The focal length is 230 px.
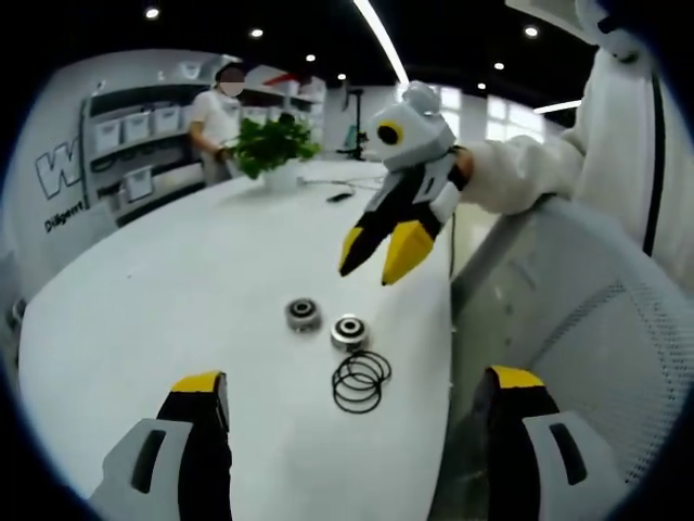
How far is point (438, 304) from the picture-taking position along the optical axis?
0.30m

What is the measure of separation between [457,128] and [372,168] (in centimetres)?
404.1

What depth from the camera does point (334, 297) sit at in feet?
1.00

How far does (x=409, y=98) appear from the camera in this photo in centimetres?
16.7

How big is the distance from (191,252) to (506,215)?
23.04 inches

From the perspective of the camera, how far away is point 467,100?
3573 mm

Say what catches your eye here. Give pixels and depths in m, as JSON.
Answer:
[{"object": "person", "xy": [221, 114], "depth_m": 1.143}, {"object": "white pot", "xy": [280, 176], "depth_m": 0.794}]

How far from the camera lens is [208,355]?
20.6 cm

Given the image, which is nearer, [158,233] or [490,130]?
[158,233]

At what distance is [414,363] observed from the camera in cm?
21.7

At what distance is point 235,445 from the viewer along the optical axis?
0.13 m

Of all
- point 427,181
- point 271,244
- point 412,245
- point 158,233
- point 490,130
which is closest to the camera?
point 412,245

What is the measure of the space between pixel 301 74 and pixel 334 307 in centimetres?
481.7

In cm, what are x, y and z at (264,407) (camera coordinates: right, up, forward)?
(-7.9, -12.6, 16.7)

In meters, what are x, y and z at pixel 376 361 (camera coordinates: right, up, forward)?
(0.024, -0.096, 0.218)

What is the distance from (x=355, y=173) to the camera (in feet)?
3.98

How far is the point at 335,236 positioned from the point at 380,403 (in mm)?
354

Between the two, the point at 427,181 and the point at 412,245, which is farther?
the point at 427,181
